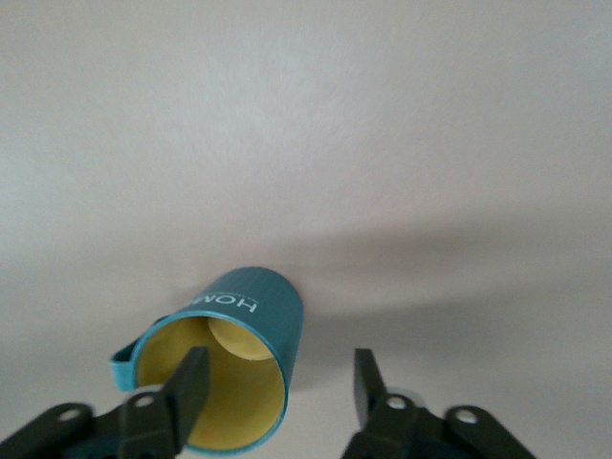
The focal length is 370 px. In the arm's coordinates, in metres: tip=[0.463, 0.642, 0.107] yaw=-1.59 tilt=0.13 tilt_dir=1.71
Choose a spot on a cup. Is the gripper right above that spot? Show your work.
Cup: at (247, 317)
Going straight down, the gripper lands at: (311, 292)
Gap right in the image ≈ -0.023 m
Gap up in the image ≈ 0.013 m, after correcting for the viewing angle (in raw pixels, the point is below the landing spot)
Image right, in the arm's axes = (cos(yaw), sin(yaw)) = (cos(-1.59), sin(-1.59)) = (-0.019, -1.000)
Image up, in the arm's axes = (-sin(yaw), cos(yaw)) = (1.000, -0.019)
Move = gap right × image right + gap up × image up = -0.023 × (-0.019, -1.000) + 0.013 × (1.000, -0.019) = (0.013, 0.023) m
Target = tip + move = (0.463, 0.642) + (0.013, 0.023) = (0.476, 0.665) m
Length of the move = √(0.013² + 0.023²) = 0.026 m
Lined up (within 0.02 m)? 0.026 ≥ 0.02, so no
